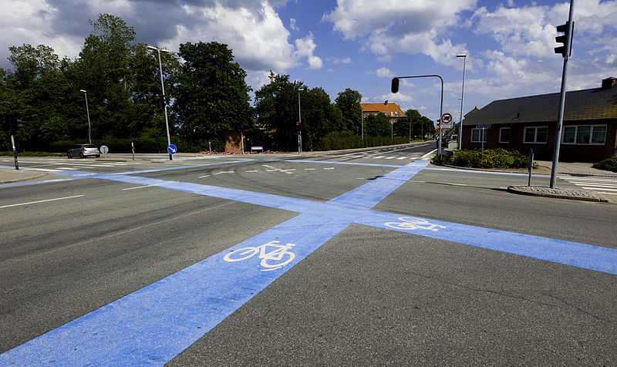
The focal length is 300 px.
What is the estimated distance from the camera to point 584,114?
23250 mm

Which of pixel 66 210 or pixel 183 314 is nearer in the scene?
pixel 183 314

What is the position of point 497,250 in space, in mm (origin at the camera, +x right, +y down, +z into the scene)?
(3003, 1070, 4793)

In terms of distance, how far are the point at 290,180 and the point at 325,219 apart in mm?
6748

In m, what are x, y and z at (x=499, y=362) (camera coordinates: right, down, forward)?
(1.50, 1.41, 2.37)

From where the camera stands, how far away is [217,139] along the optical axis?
3994 centimetres

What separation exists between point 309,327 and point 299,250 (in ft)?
6.50

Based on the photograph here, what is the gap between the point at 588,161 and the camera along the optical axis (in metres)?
22.8

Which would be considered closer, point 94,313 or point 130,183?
point 94,313

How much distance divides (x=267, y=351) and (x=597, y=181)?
671 inches

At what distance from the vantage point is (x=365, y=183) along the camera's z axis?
39.0 feet

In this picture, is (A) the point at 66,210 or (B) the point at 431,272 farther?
(A) the point at 66,210

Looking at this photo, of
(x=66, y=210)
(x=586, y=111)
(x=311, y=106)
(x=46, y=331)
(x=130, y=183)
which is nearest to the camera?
(x=46, y=331)

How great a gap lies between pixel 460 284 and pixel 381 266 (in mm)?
975

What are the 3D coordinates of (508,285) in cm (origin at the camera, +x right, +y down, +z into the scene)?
(240, 123, 363)

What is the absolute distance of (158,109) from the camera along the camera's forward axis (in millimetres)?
42906

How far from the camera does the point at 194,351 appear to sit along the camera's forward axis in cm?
251

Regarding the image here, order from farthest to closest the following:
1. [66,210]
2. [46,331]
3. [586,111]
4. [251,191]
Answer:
[586,111] → [251,191] → [66,210] → [46,331]

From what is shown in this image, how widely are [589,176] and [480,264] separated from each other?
53.6ft

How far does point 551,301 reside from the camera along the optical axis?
3.28 m

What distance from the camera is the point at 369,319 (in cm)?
293

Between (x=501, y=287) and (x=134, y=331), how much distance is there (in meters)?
3.96

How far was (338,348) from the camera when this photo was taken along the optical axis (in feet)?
8.29
